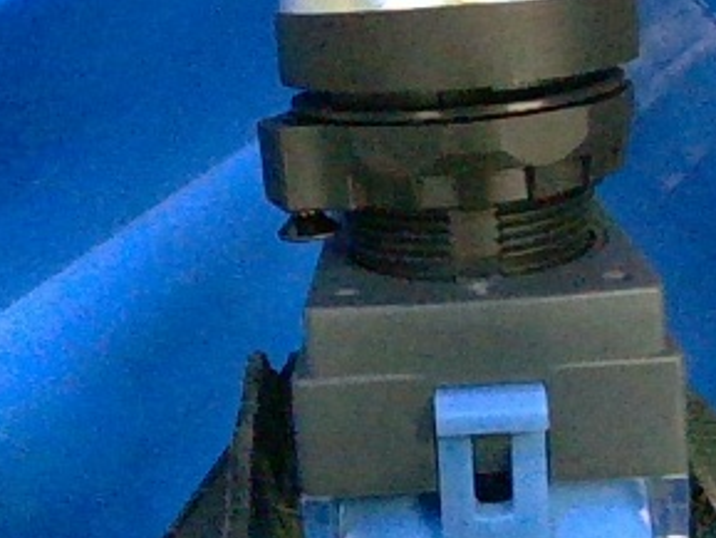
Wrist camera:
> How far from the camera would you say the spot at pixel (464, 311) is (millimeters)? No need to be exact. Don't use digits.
seventy-four millimetres
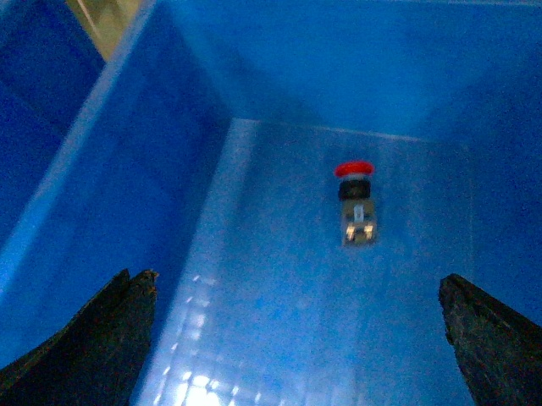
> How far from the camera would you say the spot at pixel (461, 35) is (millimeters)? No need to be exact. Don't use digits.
two hundred sixty-two millimetres
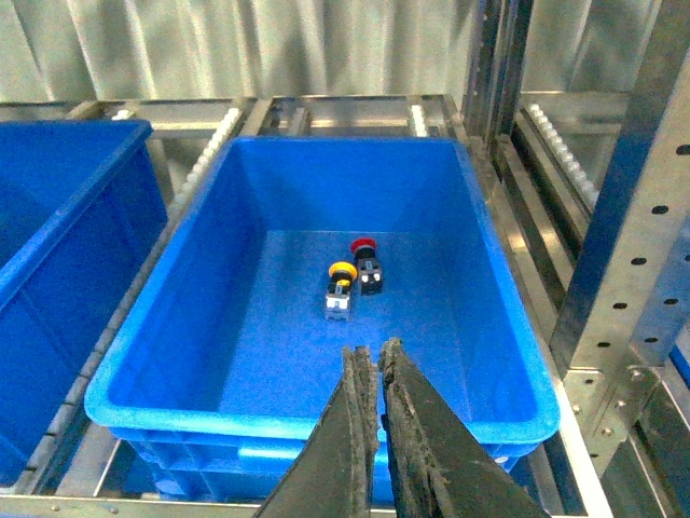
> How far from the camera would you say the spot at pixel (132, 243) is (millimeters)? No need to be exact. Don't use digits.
five hundred ninety-one millimetres
